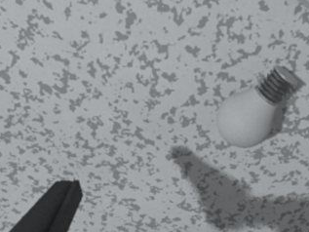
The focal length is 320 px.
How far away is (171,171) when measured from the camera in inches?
6.64

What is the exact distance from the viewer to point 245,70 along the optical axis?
0.131 m

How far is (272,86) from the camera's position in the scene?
116 mm

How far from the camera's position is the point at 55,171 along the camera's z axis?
17.8cm

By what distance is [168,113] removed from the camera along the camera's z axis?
0.487ft

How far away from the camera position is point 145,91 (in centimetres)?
14.3

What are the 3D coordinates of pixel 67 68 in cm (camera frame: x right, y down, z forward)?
(-3.6, -2.0, 14.3)

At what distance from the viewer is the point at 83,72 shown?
14.3 cm

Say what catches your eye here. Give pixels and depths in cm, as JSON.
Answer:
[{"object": "bulb", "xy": [253, 109], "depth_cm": 11.9}]

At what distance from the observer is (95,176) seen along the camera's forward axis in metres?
0.177
